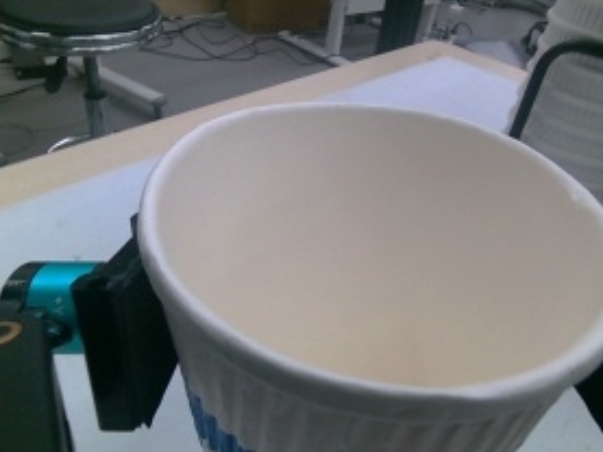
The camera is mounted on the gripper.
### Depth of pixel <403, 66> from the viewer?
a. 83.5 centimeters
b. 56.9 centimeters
b.

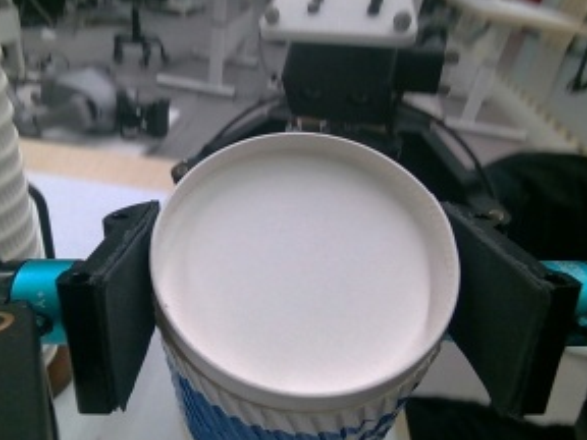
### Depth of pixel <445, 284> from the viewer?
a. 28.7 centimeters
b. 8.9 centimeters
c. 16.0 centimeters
b.

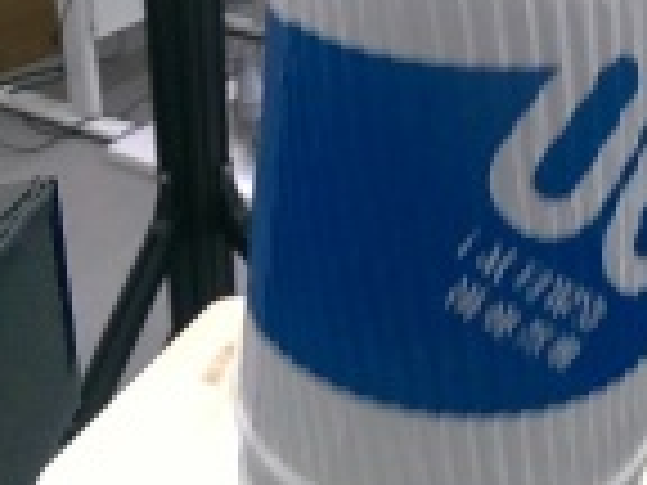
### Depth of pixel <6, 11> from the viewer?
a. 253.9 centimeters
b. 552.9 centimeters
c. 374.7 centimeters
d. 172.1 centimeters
a.

